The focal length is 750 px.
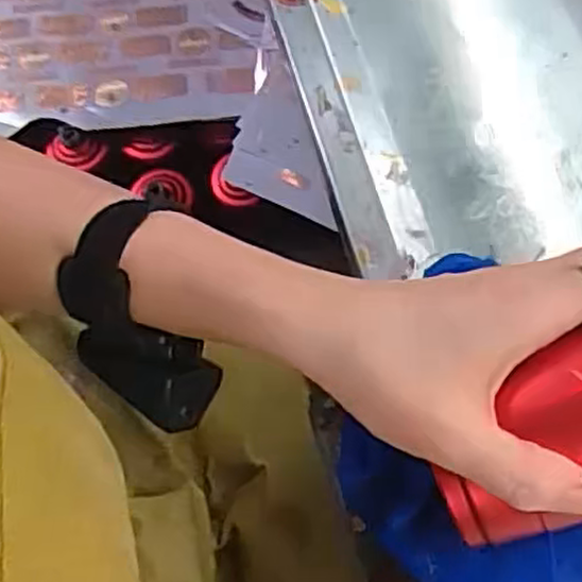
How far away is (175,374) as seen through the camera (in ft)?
1.183

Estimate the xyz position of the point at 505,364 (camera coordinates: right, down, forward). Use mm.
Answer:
(78, 27, 267)

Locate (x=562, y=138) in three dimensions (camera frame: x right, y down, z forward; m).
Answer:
(0.162, -0.091, 0.425)

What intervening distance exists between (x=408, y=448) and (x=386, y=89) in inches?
9.74

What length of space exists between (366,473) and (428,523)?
0.038 metres

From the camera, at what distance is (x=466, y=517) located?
29.7cm

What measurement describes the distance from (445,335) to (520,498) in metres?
0.061

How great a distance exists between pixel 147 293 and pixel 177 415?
0.065 m

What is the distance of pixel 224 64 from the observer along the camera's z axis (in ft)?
2.977

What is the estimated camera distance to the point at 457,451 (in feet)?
0.858

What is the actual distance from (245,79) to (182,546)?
0.620 metres

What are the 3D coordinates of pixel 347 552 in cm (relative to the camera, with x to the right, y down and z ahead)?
(3.4, 14.4, 43.2)

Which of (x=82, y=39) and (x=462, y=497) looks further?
(x=82, y=39)

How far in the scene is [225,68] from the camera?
0.905 metres

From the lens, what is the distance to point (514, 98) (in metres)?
0.431

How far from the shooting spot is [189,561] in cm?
40.0

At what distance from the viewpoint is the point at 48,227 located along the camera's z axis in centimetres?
33.6

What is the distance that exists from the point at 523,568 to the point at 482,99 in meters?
0.263

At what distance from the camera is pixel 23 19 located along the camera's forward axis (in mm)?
968
